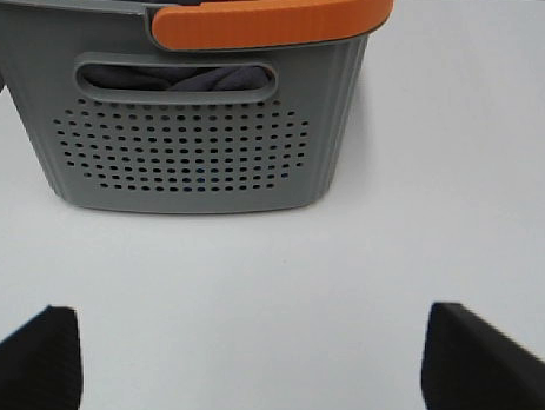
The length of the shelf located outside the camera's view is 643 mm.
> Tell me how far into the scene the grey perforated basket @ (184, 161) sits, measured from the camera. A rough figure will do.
about 0.41 m
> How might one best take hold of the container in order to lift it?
By the handle opening.
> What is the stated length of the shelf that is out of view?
The stated length of the shelf is 643 mm.
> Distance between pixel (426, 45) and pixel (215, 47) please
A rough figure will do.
about 0.38 m
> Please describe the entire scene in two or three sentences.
A grey plastic basket with rows of small holes stands on a plain white surface, with dark fabric visible through its handle opening. An orange piece lies across the upper part of the basket. Two dark shapes, likely the fingers of a gripper, appear at the lower left and lower right corners.
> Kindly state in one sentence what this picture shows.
The picture shows a grey perforated laundry-style basket holding dark fabric, with an orange part at its top, on a white surface.
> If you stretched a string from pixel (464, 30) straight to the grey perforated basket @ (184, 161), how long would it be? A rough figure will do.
about 0.40 m
